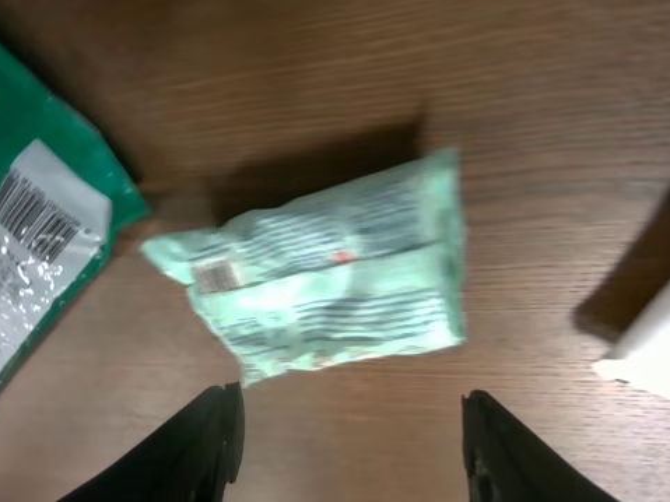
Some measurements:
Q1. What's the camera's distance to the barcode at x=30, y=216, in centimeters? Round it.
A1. 20 cm

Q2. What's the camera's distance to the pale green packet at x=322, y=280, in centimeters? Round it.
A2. 16 cm

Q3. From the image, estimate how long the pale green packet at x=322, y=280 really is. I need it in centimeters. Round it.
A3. 10 cm

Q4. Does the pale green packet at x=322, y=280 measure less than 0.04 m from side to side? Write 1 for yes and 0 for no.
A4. 0

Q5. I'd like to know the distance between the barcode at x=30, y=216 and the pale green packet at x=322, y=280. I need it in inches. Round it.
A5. 6 in

